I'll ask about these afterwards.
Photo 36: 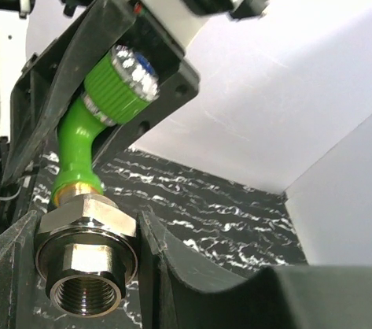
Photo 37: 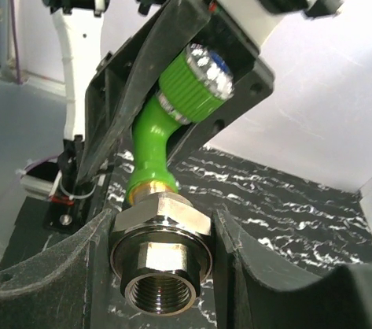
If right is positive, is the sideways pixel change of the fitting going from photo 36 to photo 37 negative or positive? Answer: positive
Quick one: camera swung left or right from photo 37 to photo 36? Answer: right
